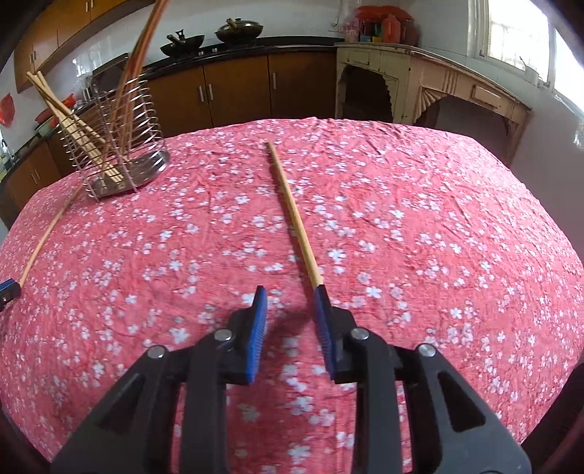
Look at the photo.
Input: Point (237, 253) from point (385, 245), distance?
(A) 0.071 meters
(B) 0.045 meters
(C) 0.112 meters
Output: C
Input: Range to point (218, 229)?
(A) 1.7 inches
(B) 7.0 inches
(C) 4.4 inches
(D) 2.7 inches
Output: B
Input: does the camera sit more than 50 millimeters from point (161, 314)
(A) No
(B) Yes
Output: B
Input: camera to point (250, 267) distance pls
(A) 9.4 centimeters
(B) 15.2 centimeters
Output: B
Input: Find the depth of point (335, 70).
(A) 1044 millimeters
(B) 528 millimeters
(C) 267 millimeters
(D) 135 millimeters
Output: A
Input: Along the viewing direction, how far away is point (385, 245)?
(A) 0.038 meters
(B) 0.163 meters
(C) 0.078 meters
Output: B
